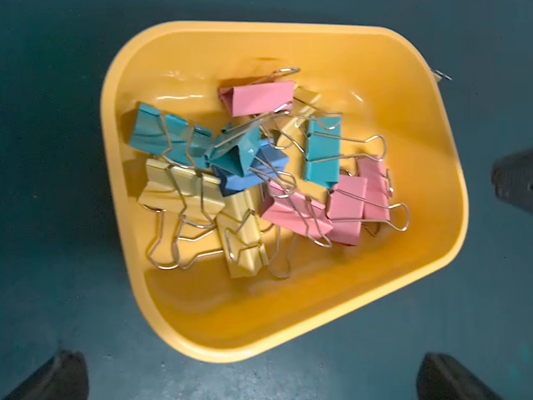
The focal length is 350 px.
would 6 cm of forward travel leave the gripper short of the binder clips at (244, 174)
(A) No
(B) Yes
B
